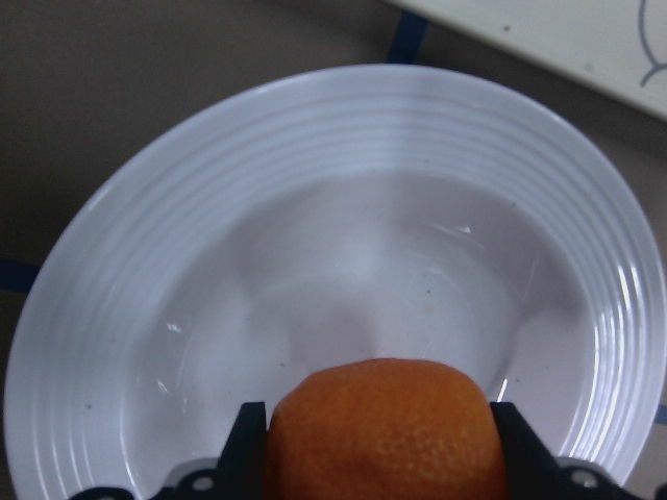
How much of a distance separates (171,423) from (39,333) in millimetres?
53

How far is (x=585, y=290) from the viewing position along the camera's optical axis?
0.566 ft

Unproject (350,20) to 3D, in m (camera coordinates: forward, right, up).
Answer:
(0.160, 0.005, 0.077)

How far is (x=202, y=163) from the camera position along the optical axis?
13.0cm

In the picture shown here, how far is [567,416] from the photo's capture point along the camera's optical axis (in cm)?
19.1

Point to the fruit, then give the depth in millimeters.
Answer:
(380, 431), 122 millimeters

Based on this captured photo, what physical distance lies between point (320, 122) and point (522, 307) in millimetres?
110

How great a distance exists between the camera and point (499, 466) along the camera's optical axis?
0.409 feet

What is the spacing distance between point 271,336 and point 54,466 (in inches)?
2.98

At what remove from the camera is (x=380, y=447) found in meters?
0.120

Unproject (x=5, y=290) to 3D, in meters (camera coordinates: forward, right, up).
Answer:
(0.158, -0.108, -0.012)

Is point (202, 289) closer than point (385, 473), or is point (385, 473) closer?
point (385, 473)

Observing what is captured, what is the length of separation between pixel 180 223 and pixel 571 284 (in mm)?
135

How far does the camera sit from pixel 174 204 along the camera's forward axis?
13.2 cm

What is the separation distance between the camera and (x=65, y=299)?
0.131m

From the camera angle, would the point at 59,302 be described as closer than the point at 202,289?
Yes

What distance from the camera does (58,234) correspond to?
15.7 cm

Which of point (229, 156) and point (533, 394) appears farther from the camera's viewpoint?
point (533, 394)
